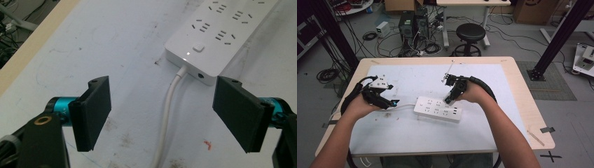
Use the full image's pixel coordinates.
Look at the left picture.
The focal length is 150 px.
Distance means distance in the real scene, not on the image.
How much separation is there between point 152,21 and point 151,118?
17.6 cm

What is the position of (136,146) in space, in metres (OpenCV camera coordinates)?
(-0.017, 0.084, 0.203)

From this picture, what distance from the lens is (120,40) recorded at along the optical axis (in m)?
0.279

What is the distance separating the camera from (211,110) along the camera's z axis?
20.1 centimetres

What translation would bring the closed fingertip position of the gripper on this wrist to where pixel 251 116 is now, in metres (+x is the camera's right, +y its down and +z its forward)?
(0.041, 0.008, -0.040)

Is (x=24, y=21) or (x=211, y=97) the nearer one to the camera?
(x=211, y=97)

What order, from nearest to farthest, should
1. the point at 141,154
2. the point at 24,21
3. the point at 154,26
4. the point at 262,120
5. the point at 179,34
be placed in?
the point at 262,120 → the point at 141,154 → the point at 179,34 → the point at 154,26 → the point at 24,21

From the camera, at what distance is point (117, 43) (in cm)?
27.8

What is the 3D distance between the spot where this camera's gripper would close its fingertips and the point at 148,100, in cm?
11.2

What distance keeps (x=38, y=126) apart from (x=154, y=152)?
0.160 m

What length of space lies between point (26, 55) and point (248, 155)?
446mm

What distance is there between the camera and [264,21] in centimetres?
23.5

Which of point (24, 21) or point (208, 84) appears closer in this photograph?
point (208, 84)

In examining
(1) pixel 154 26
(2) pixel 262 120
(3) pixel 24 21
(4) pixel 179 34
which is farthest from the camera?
(3) pixel 24 21

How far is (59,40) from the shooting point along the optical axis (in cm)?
31.2

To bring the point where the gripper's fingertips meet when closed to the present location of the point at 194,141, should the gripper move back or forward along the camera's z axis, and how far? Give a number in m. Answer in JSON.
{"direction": "forward", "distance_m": 0.078}

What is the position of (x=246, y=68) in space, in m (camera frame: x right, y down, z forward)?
(0.139, -0.021, 0.213)

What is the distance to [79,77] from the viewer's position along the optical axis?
266mm

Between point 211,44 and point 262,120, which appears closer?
point 262,120

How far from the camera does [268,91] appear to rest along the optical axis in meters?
0.197

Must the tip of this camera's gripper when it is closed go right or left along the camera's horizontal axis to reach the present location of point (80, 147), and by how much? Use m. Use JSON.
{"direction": "left", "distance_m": 0.044}

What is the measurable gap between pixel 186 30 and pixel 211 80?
0.083m

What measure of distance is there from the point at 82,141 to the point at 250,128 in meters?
0.084

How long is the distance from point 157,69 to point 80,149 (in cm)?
18.0

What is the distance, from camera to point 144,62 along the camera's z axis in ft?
0.822

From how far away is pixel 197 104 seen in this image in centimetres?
20.8

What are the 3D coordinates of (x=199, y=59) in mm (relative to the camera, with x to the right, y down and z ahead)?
(68, -32, 200)
